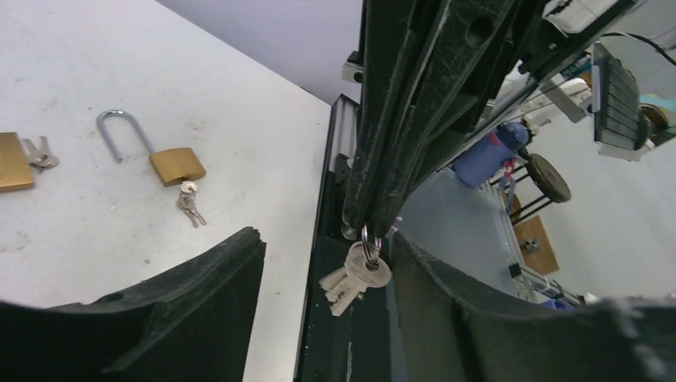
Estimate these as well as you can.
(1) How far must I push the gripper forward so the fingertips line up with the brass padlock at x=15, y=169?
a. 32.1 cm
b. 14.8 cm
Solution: b.
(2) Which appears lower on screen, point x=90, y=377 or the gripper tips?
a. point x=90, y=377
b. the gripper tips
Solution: a.
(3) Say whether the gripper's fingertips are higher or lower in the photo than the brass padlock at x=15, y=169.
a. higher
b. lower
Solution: b.
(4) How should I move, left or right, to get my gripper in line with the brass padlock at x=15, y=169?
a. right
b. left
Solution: b.
